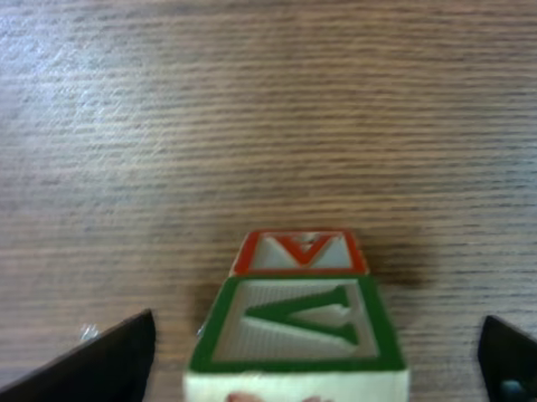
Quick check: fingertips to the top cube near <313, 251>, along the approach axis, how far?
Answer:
The top cube near <313, 251> is 0.6 centimetres ahead.
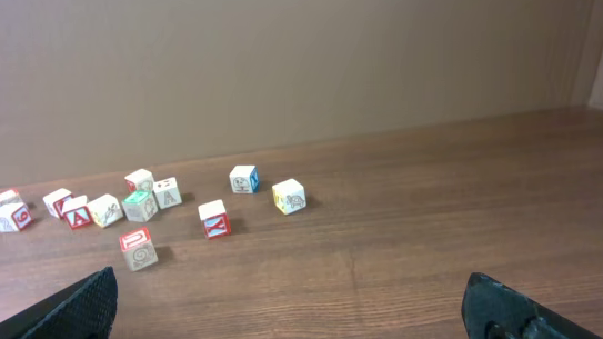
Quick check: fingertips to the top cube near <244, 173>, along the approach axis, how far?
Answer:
The top cube near <244, 173> is 37.9 centimetres ahead.
